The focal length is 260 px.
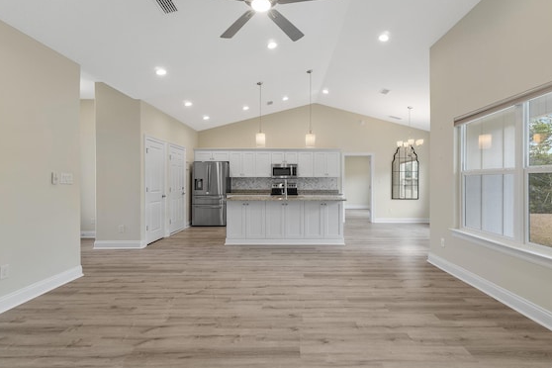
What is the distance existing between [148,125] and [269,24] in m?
3.11

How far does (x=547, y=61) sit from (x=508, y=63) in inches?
16.2

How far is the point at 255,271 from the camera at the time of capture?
3606 mm

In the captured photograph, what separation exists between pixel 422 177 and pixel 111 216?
8085mm

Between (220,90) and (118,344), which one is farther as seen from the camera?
(220,90)

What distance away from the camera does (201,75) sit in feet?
14.8

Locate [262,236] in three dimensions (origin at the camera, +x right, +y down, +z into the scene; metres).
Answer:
(-0.24, 1.03, 5.14)

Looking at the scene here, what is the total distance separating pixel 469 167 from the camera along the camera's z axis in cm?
320

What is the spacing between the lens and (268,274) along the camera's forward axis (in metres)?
3.48

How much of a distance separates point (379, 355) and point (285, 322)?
79 centimetres

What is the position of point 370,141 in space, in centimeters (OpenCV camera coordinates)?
(296, -131, 801)

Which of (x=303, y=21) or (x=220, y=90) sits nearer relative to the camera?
(x=303, y=21)

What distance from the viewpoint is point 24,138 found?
2821mm

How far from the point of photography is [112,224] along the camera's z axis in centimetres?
492

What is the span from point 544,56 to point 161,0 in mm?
3502

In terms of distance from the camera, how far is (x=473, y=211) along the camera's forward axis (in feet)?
10.3

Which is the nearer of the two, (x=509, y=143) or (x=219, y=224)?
(x=509, y=143)

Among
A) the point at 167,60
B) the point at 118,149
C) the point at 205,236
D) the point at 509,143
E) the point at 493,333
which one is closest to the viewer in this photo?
the point at 493,333

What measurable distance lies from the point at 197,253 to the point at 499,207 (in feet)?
14.0

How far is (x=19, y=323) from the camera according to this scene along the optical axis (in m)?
2.38

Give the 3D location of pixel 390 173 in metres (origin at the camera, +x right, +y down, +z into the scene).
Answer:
(3.56, -0.32, 7.96)

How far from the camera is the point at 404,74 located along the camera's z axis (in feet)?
15.9

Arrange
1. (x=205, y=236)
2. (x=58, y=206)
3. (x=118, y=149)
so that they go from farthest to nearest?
(x=205, y=236)
(x=118, y=149)
(x=58, y=206)
